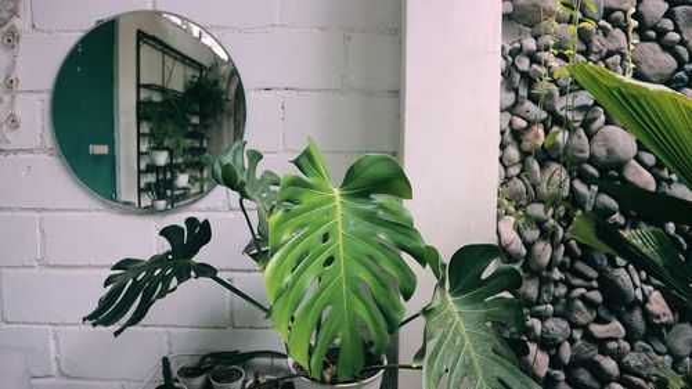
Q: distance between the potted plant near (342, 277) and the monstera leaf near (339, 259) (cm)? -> Approximately 3.4 centimetres.
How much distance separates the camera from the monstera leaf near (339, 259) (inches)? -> I'd say 47.9 inches.
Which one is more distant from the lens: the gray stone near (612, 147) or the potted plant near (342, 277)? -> The gray stone lies farther out.
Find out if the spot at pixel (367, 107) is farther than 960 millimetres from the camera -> Yes
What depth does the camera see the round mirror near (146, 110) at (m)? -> The round mirror near (146, 110) sits about 1.827 metres away.
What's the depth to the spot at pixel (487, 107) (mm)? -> Approximately 1659 millimetres.
